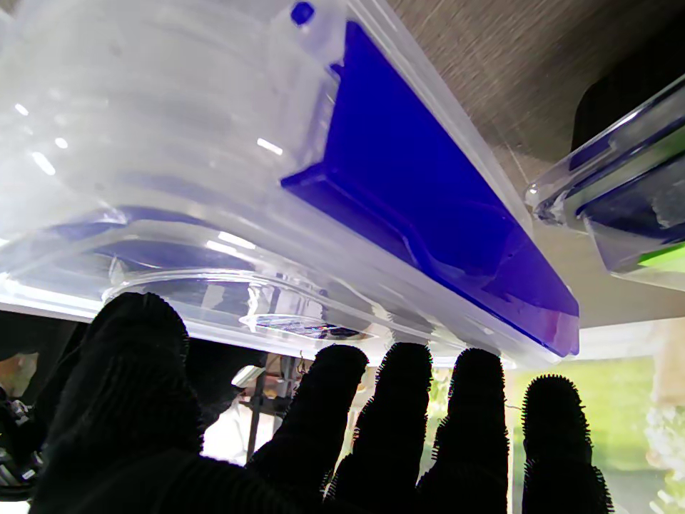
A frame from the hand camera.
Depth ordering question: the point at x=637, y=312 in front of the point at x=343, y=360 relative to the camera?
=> No
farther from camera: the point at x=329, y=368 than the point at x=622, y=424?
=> No
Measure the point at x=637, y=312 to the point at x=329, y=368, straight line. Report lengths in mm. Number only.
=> 360
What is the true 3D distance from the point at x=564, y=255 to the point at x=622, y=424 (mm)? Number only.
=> 222
